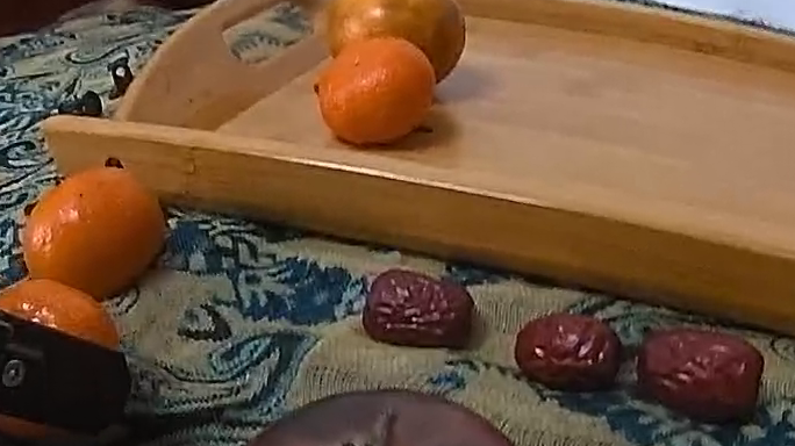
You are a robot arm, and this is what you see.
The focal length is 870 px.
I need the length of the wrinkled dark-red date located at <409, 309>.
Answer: 2.7 centimetres
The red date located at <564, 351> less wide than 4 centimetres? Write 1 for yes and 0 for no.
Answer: 1
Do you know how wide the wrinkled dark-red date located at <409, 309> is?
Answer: 1.8 centimetres
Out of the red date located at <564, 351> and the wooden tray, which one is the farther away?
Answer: the wooden tray
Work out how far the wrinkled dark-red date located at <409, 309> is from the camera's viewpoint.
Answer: 21.3 centimetres
